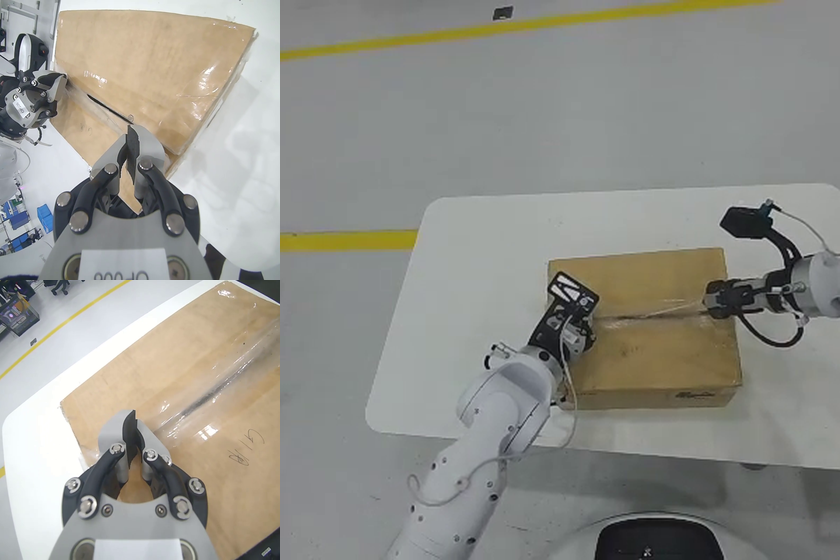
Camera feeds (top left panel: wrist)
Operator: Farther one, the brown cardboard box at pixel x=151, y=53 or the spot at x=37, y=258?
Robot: the spot at x=37, y=258
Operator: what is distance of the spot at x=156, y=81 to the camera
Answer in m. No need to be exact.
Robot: about 0.13 m
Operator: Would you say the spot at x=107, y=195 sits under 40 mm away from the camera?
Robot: no
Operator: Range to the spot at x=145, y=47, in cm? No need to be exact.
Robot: about 12 cm
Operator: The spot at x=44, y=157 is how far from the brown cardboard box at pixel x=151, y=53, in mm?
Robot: about 3091 mm
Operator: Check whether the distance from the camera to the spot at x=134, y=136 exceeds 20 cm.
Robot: no
